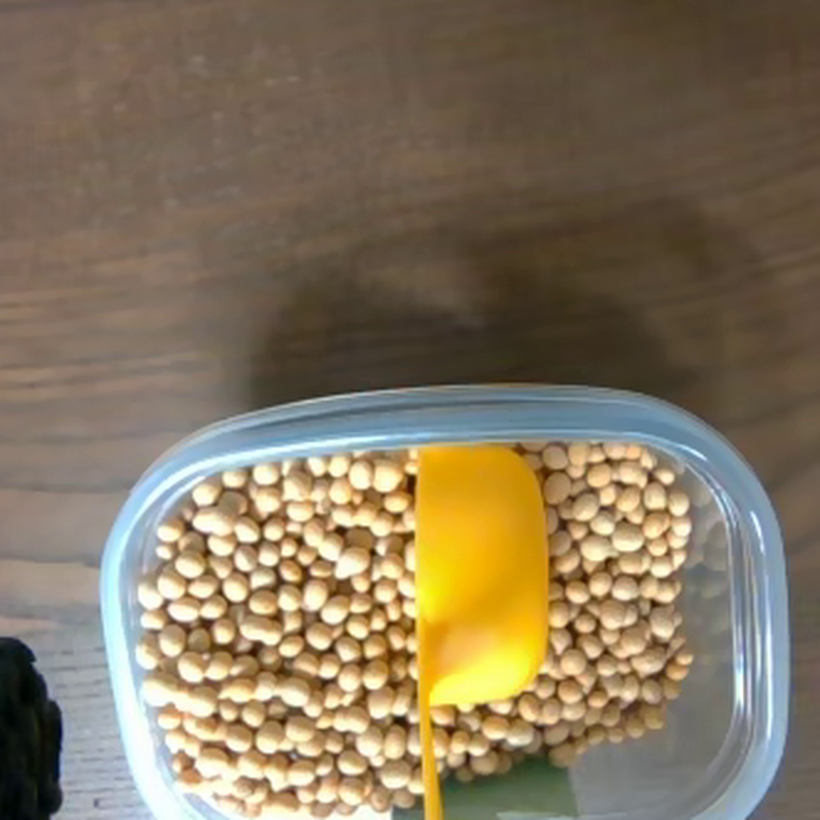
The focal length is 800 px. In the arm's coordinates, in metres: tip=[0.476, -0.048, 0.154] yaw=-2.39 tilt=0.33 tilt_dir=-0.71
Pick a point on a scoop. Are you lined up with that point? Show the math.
Scoop: at (482, 554)
Going straight down, the gripper lands at: (439, 505)
Error right in the image ≈ 0.010 m
Error up in the image ≈ -0.012 m
Image right, in the arm's axes = (cos(yaw), sin(yaw)) = (cos(-2.39), sin(-2.39)) = (-0.731, -0.683)
Image up, in the arm's axes = (-sin(yaw), cos(yaw)) = (0.683, -0.731)
Move = error right × image right + error up × image up = 0.010 × (-0.731, -0.683) + (-0.012) × (0.683, -0.731) = (-0.016, 0.002) m
Target = tip + move = (0.476, -0.048) + (-0.016, 0.002) = (0.460, -0.046) m
Length of the move = √((-0.016)² + 0.002²) = 0.016 m
Lined up (within 0.02 m)? 0.016 < 0.02, so yes
